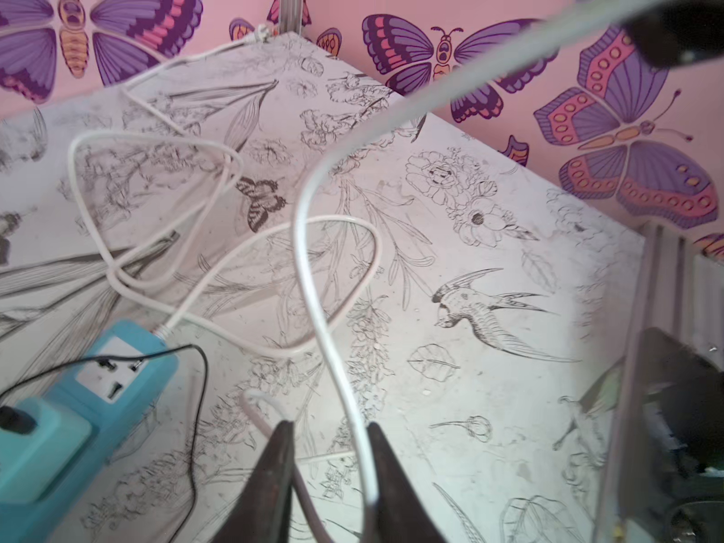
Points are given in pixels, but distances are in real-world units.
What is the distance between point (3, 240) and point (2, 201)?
52 millimetres

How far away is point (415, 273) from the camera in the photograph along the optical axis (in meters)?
0.348

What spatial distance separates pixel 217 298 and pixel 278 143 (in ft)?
0.782

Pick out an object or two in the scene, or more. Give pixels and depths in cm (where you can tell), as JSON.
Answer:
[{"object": "blue power strip", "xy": [50, 413], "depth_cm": 14.1}, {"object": "white cable", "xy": [302, 264]}]

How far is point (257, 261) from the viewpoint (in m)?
0.306

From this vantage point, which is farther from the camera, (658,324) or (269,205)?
(658,324)

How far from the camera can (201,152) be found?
36.9 centimetres

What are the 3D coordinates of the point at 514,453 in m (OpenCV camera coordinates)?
(0.125, 0.141, 0.271)

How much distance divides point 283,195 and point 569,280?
36.2 centimetres

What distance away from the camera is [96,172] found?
31.4 centimetres

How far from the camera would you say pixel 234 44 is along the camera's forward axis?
538 mm

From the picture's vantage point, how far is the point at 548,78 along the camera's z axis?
461mm

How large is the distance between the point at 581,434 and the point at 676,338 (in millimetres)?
193

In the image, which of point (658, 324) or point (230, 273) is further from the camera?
point (658, 324)

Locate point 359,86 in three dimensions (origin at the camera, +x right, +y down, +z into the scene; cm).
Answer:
(-0.8, -31.4, 54.9)

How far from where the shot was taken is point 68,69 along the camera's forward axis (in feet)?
1.235

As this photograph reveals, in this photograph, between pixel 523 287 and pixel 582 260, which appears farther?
pixel 582 260

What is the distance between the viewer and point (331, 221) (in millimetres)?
359
